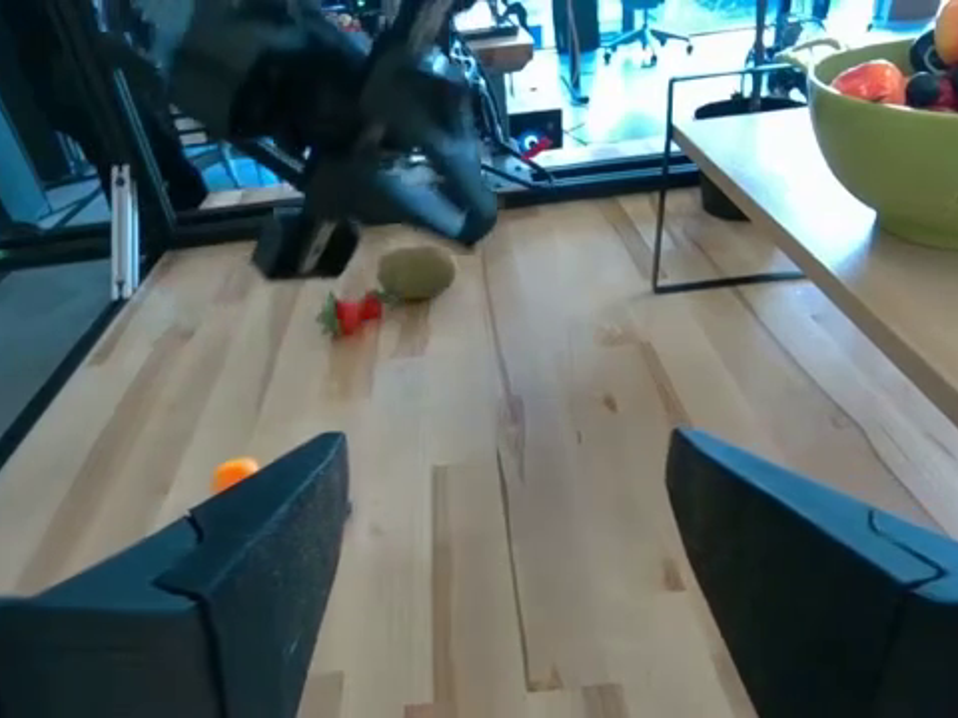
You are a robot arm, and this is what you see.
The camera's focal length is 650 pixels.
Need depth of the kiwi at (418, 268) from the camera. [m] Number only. 0.599
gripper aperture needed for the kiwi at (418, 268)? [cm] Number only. 4.8
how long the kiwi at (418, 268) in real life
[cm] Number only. 7.0
